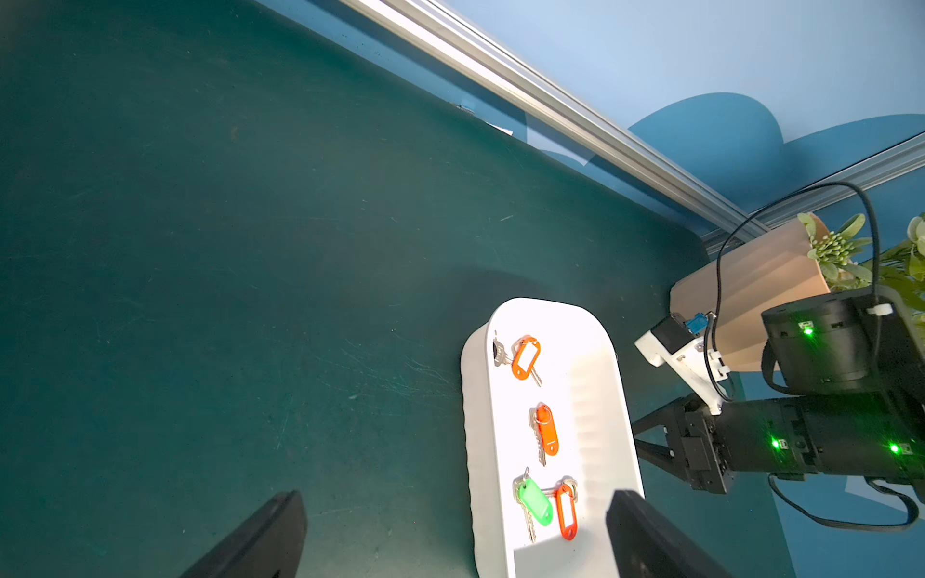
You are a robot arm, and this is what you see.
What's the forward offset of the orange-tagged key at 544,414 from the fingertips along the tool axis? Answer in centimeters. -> Something like 18.4 centimeters.
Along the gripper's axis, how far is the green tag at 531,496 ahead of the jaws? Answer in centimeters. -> 12.8 centimeters forward.
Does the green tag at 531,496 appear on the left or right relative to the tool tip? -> Looks like right.
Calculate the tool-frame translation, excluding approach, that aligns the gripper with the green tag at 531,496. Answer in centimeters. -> The alignment correction needed for the green tag at 531,496 in the gripper's own frame is 6.8 centimeters right and 19.6 centimeters down.
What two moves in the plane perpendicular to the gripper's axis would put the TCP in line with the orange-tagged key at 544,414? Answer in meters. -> Move the gripper 0.088 meters right and 0.156 meters down.
